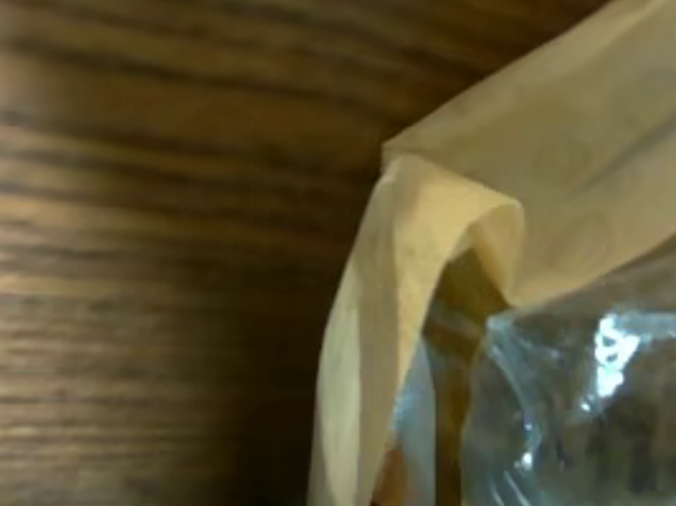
Prompt: Please report the distance between the lens and the spot at (236, 203).
Response: 7.6 cm.

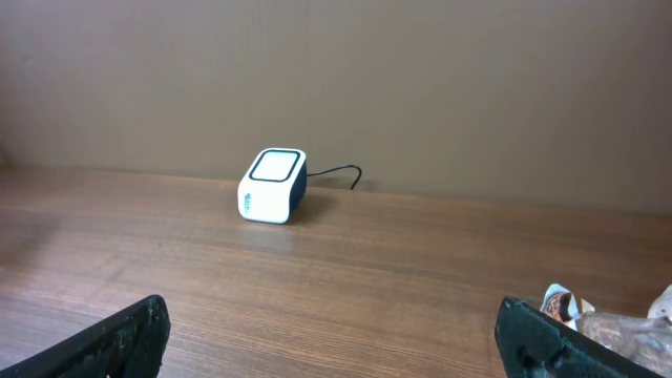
Prompt: Please report the distance between the lens and the spot at (82, 56).
Response: 70.3 cm.

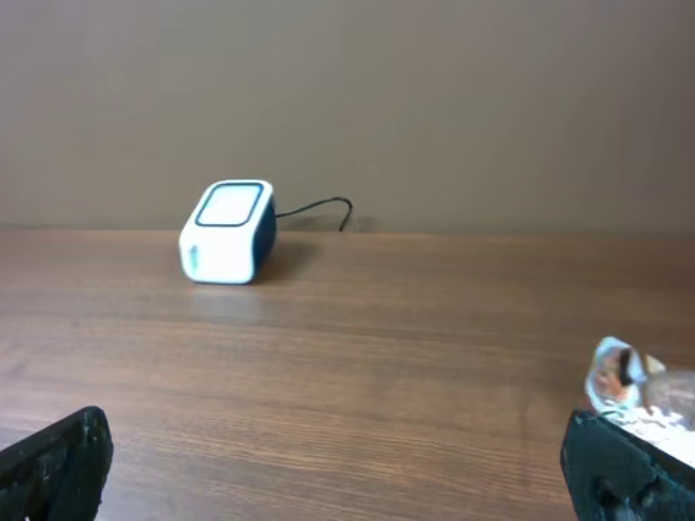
Prompt: Please report the distance between the lens and the spot at (475, 446).
Response: 31.4 cm.

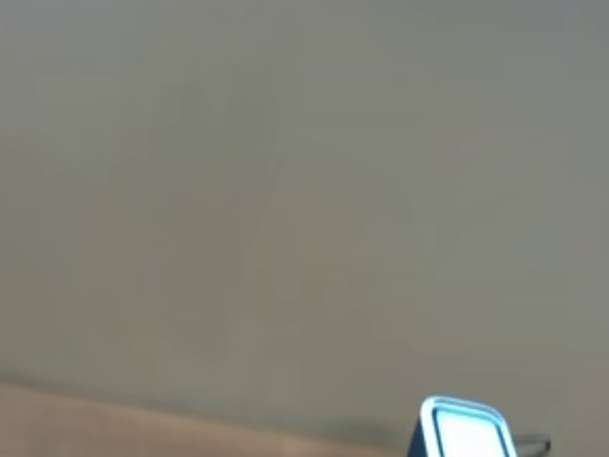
Prompt: Please report the distance between the lens and the spot at (57, 9).
Response: 59.7 cm.

